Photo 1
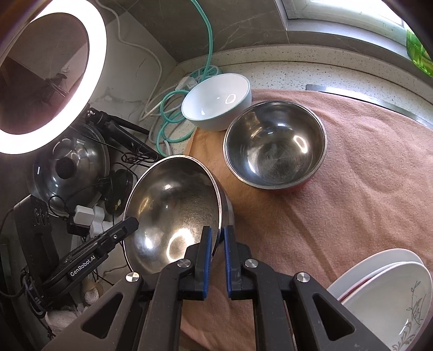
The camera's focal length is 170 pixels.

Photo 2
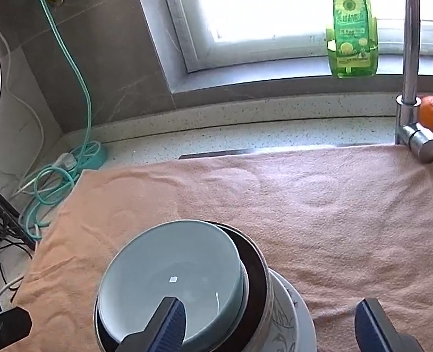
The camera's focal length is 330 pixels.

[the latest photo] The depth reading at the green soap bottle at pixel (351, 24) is 47.4 cm.
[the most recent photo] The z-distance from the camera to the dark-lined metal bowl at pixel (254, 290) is 21.3 cm.
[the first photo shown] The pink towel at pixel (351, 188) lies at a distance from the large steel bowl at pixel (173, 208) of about 22.3 cm.
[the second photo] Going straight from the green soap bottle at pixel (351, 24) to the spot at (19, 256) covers 73.7 cm.
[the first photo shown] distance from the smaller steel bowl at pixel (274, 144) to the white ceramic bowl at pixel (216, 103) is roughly 12.4 cm
